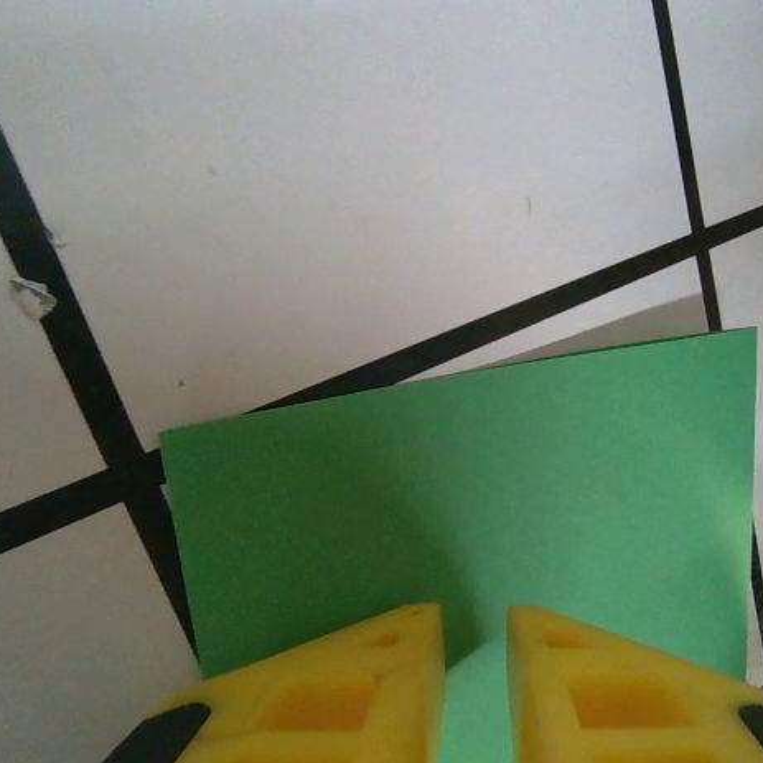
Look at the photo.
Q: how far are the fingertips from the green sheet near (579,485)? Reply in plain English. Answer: The green sheet lies roughly 29 mm from the fingertips.
